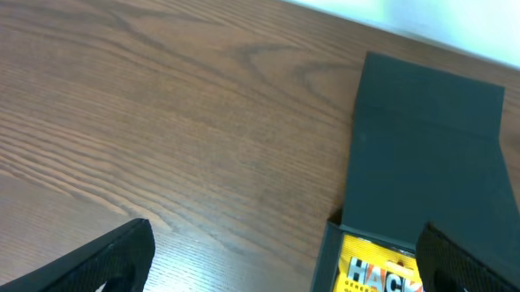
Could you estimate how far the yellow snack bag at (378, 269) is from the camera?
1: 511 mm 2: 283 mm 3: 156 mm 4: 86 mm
2
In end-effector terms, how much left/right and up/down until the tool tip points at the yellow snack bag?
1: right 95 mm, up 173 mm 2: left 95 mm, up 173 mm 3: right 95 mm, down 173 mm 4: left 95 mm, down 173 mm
3
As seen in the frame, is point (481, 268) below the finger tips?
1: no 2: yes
2
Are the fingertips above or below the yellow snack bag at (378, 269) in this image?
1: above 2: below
1
